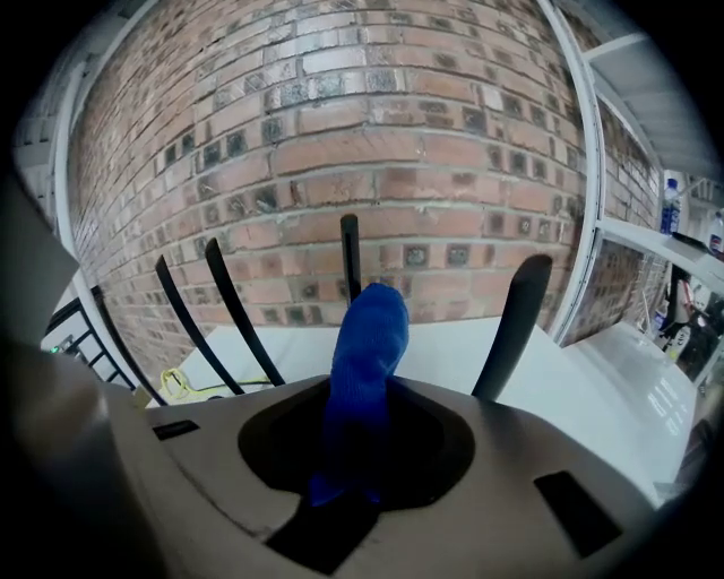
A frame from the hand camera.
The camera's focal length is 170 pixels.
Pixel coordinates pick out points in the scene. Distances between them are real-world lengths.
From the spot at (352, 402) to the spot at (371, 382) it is 1.3 centimeters.
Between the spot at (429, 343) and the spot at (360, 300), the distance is 25.5 centimeters.
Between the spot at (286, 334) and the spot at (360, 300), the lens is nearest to the spot at (360, 300).
